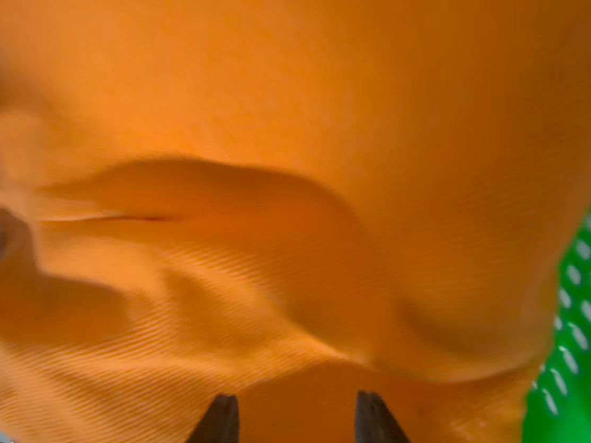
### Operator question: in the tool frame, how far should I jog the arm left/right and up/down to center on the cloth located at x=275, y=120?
left 0.7 centimeters, up 6.4 centimeters

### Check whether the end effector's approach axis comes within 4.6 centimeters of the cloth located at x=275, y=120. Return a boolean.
false

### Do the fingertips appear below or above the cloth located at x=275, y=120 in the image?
below

